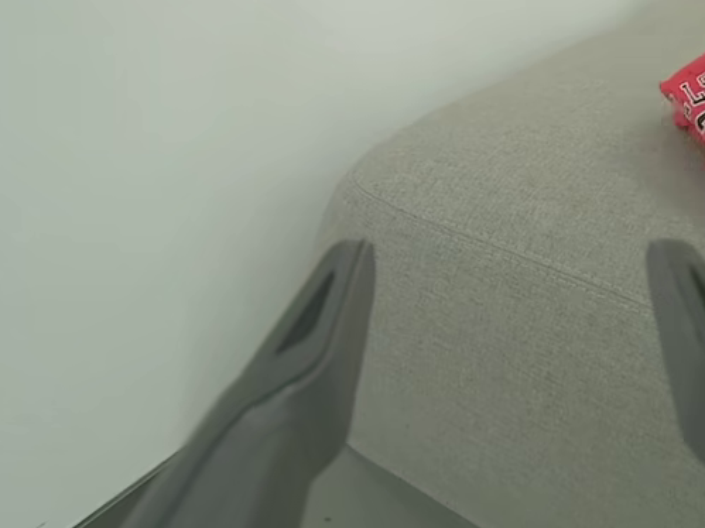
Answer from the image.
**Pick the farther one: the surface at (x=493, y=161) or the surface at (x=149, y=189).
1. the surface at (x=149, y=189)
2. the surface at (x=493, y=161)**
1

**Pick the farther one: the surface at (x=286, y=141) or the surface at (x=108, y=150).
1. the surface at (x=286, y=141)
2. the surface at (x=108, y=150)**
1

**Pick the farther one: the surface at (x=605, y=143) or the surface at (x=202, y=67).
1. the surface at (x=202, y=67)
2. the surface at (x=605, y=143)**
1

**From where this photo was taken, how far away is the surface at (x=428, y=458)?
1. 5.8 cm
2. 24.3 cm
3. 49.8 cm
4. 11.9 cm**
3

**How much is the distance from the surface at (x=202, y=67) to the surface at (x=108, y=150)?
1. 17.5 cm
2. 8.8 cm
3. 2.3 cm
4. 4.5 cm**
2

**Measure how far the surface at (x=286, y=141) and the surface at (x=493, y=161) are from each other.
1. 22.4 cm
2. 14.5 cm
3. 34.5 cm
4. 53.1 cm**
1

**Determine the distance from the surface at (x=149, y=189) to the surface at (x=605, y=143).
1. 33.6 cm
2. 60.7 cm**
1

